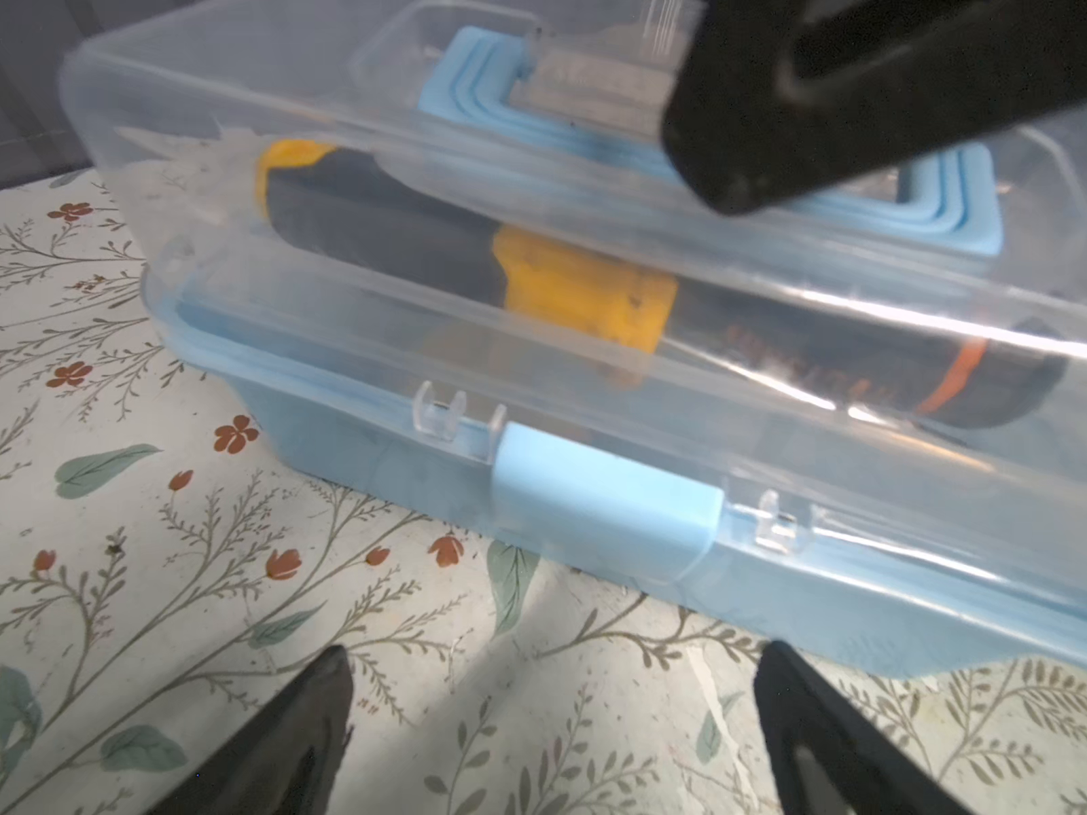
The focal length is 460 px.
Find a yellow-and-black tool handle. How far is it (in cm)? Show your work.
Pixel: (338, 208)
Edges: (256, 179), (1035, 406)
Size in pixels = sqrt((1035 - 256)^2 + (406 - 179)^2) = 811 px
Real size: about 17.2 cm
Distance from the camera = focal length * real size / size in pixels = 460 * 17.2 / 811 = 9.8 cm
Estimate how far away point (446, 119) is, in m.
0.094
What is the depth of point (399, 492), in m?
0.163
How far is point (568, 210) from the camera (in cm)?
8.7
